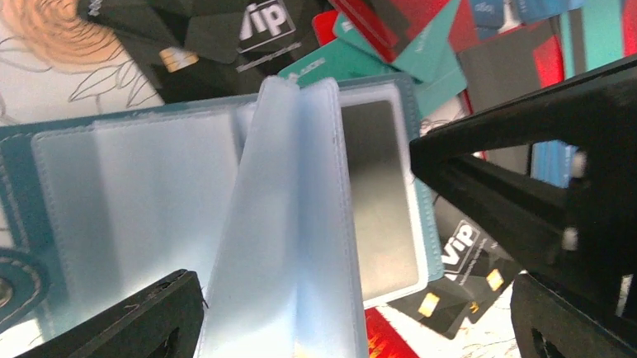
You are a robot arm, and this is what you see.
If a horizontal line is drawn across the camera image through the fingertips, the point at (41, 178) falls above it.
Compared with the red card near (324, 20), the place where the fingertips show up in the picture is lower.
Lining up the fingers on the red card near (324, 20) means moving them 1.5 cm to the left and 6.2 cm up.
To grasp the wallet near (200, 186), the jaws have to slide left.
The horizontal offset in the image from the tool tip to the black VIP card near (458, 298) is 5.5 cm to the right.
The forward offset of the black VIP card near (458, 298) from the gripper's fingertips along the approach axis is 7.3 cm.
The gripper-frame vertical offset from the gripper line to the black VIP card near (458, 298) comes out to 7.7 cm down.
